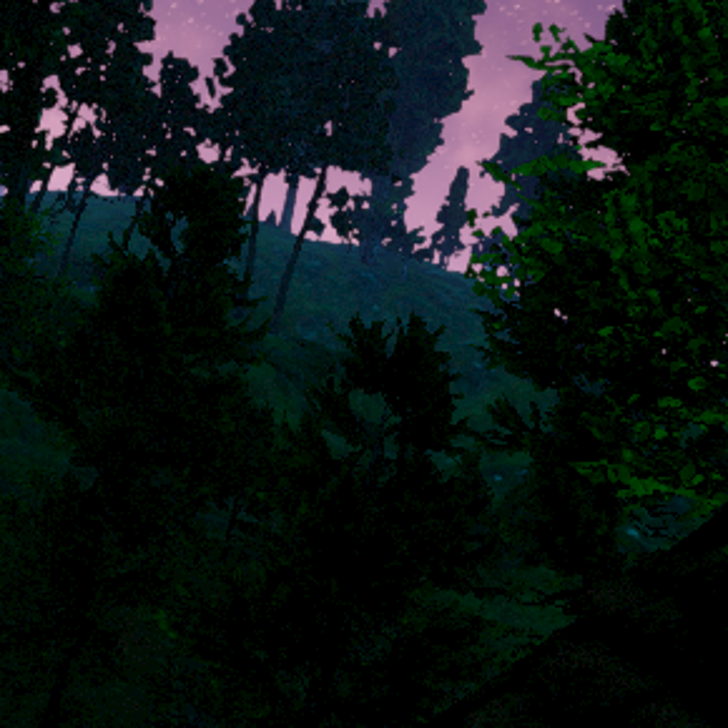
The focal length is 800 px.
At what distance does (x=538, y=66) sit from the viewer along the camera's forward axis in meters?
11.4

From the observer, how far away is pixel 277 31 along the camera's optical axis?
69234 mm

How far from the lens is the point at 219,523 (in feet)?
134

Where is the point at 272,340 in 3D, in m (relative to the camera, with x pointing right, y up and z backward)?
(-8.38, 2.16, -71.24)

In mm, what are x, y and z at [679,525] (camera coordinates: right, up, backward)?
(17467, -8697, -53363)

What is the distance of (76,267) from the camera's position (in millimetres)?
74650

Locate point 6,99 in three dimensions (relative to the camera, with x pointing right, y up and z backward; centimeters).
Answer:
(-2364, 1715, -4795)

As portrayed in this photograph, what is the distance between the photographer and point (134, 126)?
67.5 m

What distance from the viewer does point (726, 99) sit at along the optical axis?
735 centimetres

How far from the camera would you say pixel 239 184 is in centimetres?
2525

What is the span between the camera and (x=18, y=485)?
30.7 metres

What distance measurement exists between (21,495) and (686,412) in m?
24.3

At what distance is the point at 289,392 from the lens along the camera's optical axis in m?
66.7
